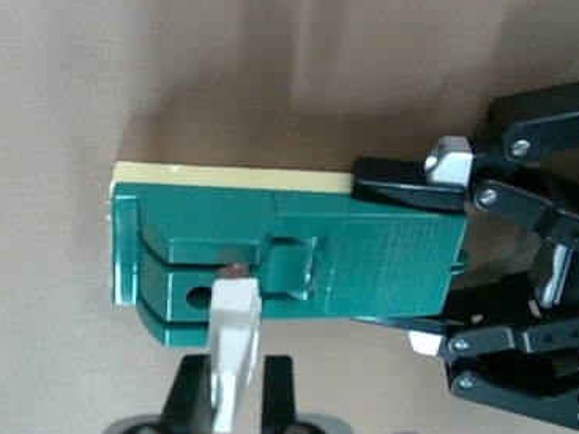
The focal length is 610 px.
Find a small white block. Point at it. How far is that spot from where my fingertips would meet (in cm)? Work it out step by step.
Where the fingertips would meet: pixel (238, 398), depth ≈ 16.4 cm
Small white block: pixel (234, 349), depth ≈ 15.4 cm
Forward = object depth - fingertip depth = 15.4 - 16.4 = -1.0 cm
Right of the fingertips ≈ 0.0 cm
Down from the fingertips ≈ -1.6 cm
Total distance = √(forward² + right² + down²) = √((-1.0)² + 0.0² + (-1.6)²) = 1.9 cm
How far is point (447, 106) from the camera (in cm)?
21.6
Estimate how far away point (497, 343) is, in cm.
21.9
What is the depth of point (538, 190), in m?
0.199
